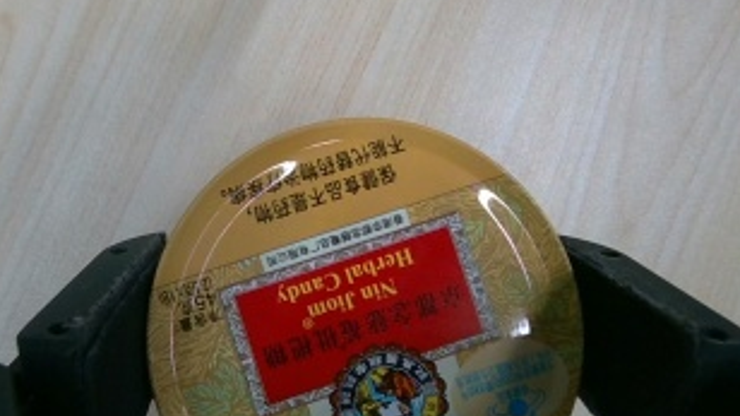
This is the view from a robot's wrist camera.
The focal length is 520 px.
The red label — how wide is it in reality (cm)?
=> 1.4
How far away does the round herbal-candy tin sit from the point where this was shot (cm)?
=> 8.0
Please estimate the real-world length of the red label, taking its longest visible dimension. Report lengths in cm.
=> 3.4
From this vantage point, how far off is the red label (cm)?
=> 8.0
